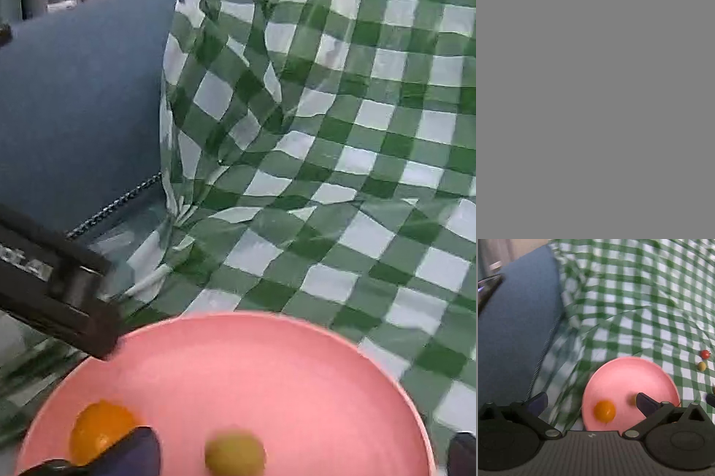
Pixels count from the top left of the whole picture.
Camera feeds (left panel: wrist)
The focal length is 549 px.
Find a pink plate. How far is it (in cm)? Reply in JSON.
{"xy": [267, 378], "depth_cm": 29.4}
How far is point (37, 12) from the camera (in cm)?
66.8
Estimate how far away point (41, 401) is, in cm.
27.5
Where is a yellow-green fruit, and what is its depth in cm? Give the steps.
Position in the image: (234, 457)
Endpoints: (204, 456), (266, 456)
Apparent size = 266 - 204 = 62 px
Real size ≈ 3.0 cm
Distance from the camera = focal length × real size / apparent size = 549 × 3.0 / 62 = 26.6 cm
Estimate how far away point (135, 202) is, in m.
0.400
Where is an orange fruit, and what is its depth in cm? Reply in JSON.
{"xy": [101, 427], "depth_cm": 24.2}
